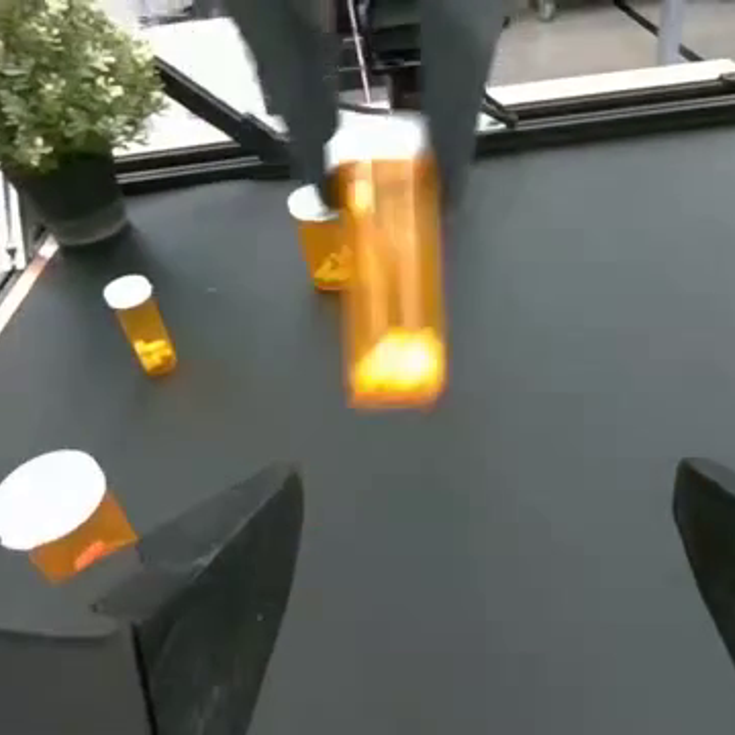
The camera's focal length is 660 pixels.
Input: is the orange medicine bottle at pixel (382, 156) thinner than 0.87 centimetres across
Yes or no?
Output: No.
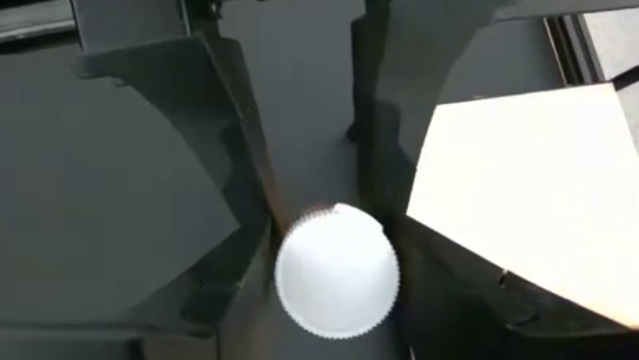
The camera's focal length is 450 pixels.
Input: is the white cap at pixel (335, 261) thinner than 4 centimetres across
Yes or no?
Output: Yes.
